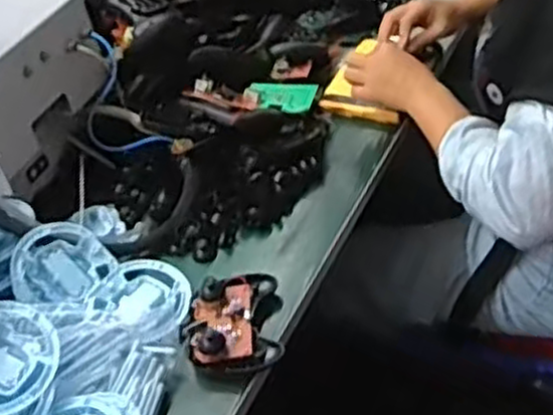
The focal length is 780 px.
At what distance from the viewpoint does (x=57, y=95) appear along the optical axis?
3.079ft

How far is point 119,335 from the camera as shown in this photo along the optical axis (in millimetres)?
764

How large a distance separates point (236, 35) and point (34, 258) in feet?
1.431

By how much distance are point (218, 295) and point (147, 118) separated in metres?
0.302

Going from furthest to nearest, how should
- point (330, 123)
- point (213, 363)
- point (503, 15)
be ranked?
point (330, 123) > point (503, 15) > point (213, 363)

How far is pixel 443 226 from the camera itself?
3.572 feet

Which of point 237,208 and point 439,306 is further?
point 439,306

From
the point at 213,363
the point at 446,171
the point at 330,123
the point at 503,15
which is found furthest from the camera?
the point at 330,123

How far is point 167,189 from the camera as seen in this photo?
3.151ft

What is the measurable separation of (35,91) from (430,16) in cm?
53.4

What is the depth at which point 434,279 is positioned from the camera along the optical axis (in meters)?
1.068

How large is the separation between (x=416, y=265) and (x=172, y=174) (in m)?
0.367

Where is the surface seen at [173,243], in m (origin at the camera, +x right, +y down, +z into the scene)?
(-0.115, 0.041, 0.887)

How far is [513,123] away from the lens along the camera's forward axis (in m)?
0.771

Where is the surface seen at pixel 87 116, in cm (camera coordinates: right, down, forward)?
(-23.0, -11.2, 98.1)

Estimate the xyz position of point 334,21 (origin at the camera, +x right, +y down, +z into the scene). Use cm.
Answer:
(9.1, -29.0, 121.7)

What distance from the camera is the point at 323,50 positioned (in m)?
1.146

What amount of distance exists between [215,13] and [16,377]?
0.577 metres

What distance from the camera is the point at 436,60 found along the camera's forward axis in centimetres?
112.3

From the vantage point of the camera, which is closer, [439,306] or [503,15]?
[503,15]

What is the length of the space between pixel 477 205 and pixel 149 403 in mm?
383

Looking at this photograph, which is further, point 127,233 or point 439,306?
point 439,306

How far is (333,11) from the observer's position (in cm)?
123.7
